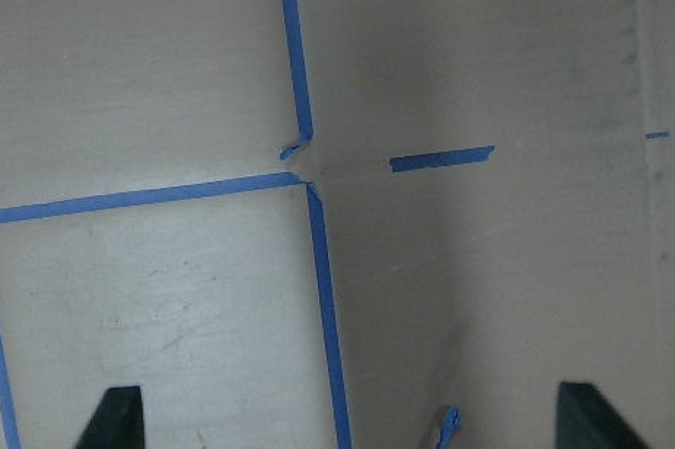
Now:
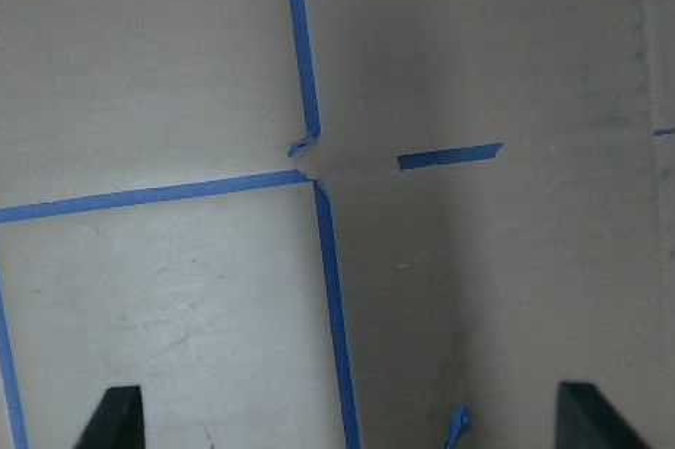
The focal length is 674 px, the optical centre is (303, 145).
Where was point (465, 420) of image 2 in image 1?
[457, 422]
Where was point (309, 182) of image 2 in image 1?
[302, 185]
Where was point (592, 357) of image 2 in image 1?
[584, 360]
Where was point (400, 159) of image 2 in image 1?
[392, 162]
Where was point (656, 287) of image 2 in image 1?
[648, 290]
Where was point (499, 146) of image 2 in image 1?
[491, 149]
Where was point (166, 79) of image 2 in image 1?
[159, 81]
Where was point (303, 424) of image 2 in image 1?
[296, 426]
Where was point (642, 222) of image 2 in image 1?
[634, 225]
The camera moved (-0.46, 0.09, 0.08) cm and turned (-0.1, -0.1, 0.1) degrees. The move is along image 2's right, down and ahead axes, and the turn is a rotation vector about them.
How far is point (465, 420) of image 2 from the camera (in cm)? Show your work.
In image 1: (457, 422)
Lens distortion: small
Without the rotation = (457, 422) rotated by (0.1, 0.1, -0.1) degrees = (459, 420)
Parallax in x = 459 − 465 = -6 px, too small to triangulate
Estimated depth ≈ 49.8 cm
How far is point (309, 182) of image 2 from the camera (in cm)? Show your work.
In image 1: (302, 185)
Lens distortion: small
Without the rotation = (302, 185) rotated by (0.1, 0.1, -0.1) degrees = (303, 184)
Parallax in x = 303 − 309 = -6 px, too small to triangulate
Estimated depth ≈ 47.9 cm
